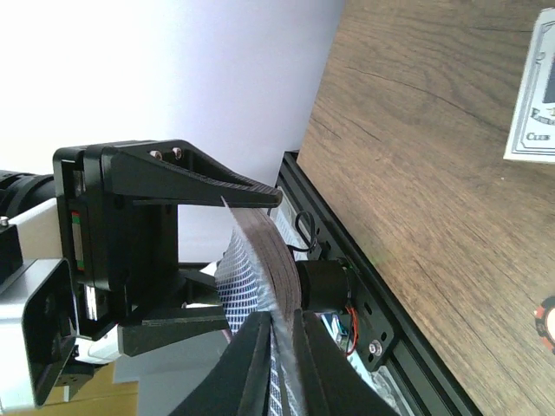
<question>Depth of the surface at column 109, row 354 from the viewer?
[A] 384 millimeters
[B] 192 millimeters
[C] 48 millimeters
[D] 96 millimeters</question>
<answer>[A] 384 millimeters</answer>
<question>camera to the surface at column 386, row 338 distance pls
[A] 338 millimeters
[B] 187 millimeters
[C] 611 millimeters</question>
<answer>[A] 338 millimeters</answer>
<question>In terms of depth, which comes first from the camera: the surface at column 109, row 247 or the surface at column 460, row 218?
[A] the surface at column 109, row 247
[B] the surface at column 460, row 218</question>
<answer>[A] the surface at column 109, row 247</answer>
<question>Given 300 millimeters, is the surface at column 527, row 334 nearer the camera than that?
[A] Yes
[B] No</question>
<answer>[A] Yes</answer>
